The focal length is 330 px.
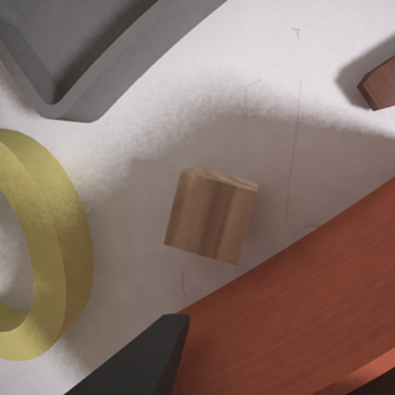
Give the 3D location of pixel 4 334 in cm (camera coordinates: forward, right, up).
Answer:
(12.7, -9.2, -6.2)

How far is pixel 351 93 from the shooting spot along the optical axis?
10.8 centimetres

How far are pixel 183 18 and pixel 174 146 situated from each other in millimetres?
48

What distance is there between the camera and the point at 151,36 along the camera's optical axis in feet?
0.325

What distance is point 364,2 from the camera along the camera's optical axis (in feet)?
0.330

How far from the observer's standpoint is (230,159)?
0.120 metres

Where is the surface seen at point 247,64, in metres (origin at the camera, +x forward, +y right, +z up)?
(0.113, 0.017, 0.049)

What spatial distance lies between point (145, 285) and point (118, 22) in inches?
4.24

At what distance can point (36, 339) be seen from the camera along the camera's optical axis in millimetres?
123

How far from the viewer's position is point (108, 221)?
13.3 centimetres

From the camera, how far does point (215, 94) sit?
0.385 ft

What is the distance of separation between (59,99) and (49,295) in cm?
7.5

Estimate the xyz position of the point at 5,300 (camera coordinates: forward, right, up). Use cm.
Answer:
(15.3, -10.6, -5.5)

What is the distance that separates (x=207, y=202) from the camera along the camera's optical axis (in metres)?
0.099

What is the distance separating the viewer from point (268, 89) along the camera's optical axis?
0.114 m

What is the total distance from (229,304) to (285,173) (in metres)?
0.051
